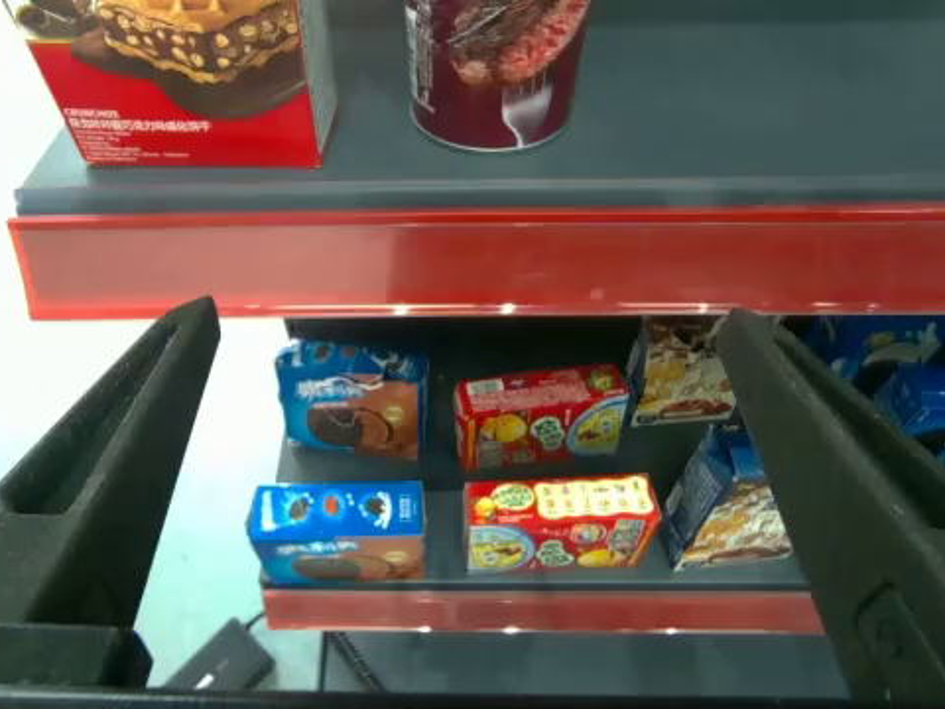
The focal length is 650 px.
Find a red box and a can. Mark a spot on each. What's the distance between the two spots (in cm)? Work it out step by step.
Red box: at (191, 79), depth ≈ 22.1 cm
Can: at (493, 48), depth ≈ 21.8 cm
Offset across the image ≈ 10.4 cm
Depth offset = 22.1 − 21.8 = 0.3 cm
Total distance = √(offset across the image² + depth offset²) = √(10.4² + 0.3²) = 10.4 cm
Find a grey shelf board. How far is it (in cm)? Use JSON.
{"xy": [760, 101], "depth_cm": 26.4}
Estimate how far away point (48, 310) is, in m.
0.25
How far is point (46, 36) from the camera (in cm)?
21.2
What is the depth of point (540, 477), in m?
0.59
